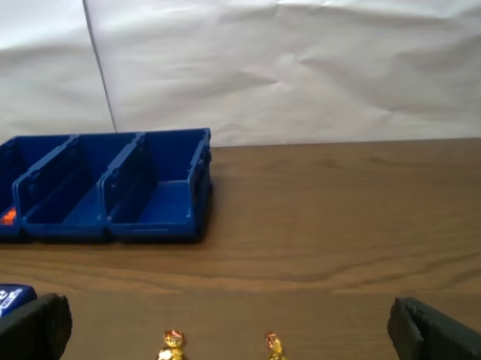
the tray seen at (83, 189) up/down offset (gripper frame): down by 5.8 in
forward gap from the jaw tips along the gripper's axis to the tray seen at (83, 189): 13.4 in
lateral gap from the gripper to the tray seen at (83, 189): left by 8.4 in
